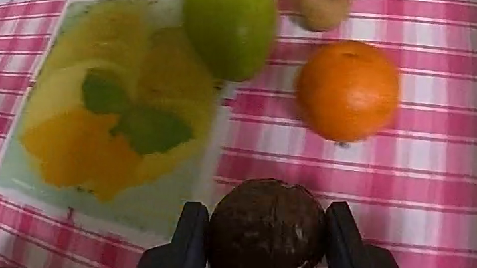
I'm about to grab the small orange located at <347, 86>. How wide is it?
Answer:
3.4 centimeters
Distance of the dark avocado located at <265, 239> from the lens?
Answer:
10.3 centimeters
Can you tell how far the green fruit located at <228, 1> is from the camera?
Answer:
14.8 centimeters
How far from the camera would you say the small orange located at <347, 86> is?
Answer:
12.6 centimeters
